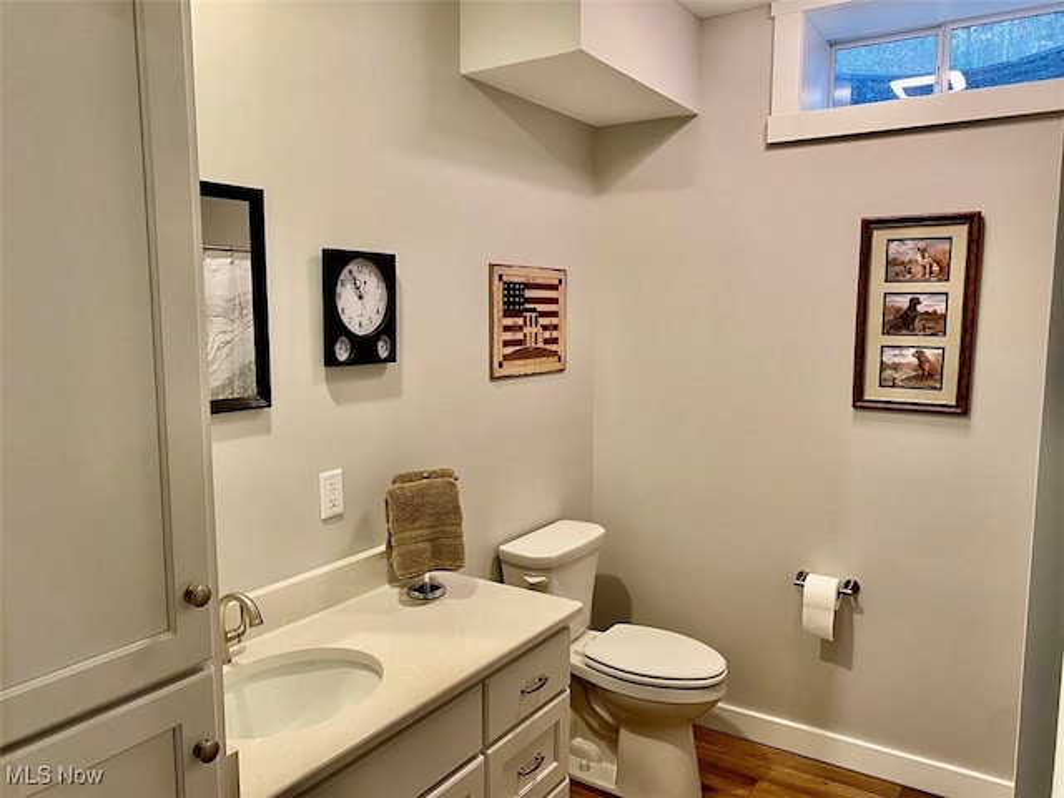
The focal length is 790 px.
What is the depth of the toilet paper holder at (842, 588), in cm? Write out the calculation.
Endpoints: (794, 578), (860, 590)
Physical span ≈ 22.8 cm
Apparent span = √((860 - 794)² + (590 - 578)²) = 67 px
Distance from the camera = focal length × physical span / apparent span = 790 × 22.8 / 67 = 268.8 cm
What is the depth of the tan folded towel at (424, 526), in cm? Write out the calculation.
Endpoints: (421, 470), (421, 577)
Physical span ≈ 27.6 cm
Apparent span = 577 - 470 = 107 px
Distance from the camera = focal length × physical span / apparent span = 790 × 27.6 / 107 = 203.8 cm
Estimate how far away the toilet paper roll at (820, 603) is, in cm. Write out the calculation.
Endpoints: (823, 575), (814, 635)
Physical span ≈ 20.3 cm
Apparent span = √((823 - 814)² + (635 - 575)²) = 61 px
Distance from the camera = focal length × physical span / apparent span = 790 × 20.3 / 61 = 262.9 cm
